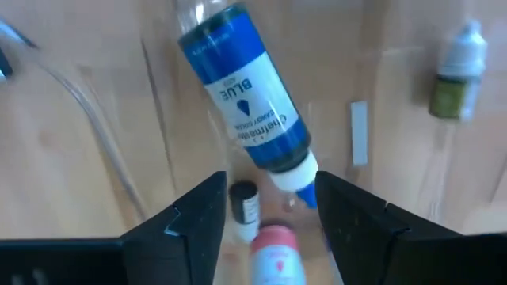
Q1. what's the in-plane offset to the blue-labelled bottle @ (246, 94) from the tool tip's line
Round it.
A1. left: 1 cm, up: 3 cm

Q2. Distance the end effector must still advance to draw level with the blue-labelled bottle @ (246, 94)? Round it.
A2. 3 cm

